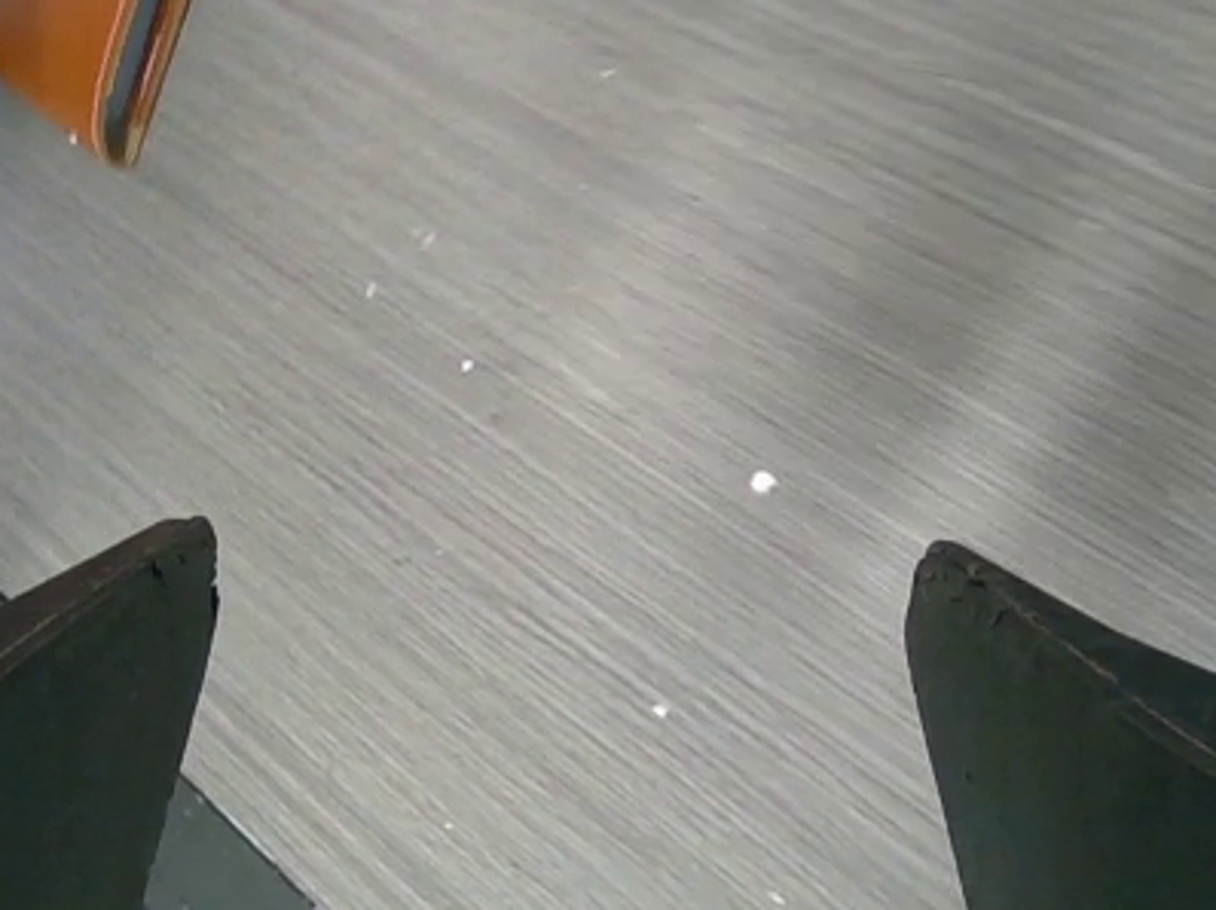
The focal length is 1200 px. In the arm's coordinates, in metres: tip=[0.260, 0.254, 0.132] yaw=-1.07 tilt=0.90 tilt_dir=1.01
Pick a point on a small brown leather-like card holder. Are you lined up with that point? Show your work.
Small brown leather-like card holder: pixel (71, 16)
Where the gripper would land, going straight down: (854, 444)
Gap right in the picture ≈ -0.215 m
Gap up in the picture ≈ 0.104 m
Picture right, in the arm's axes = (cos(yaw), sin(yaw)) = (cos(-1.07), sin(-1.07)) = (0.480, -0.877)
Picture up, in the arm's axes = (-sin(yaw), cos(yaw)) = (0.877, 0.480)
Move = gap right × picture right + gap up × picture up = -0.215 × (0.480, -0.877) + 0.104 × (0.877, 0.480) = (-0.012, 0.238) m
Target = tip + move = (0.260, 0.254) + (-0.012, 0.238) = (0.248, 0.492) m
Distance to move = √((-0.012)² + 0.238²) = 0.238 m
Lined up (within 0.02 m)? 0.238 ≥ 0.02, so no
